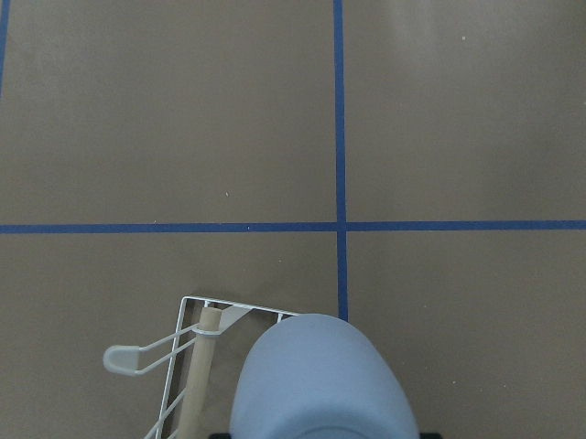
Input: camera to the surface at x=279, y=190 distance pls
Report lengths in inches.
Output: 18.1 inches.
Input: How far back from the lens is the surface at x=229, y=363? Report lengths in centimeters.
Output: 44.9 centimeters.
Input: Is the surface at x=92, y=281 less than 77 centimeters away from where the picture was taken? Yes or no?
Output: Yes.
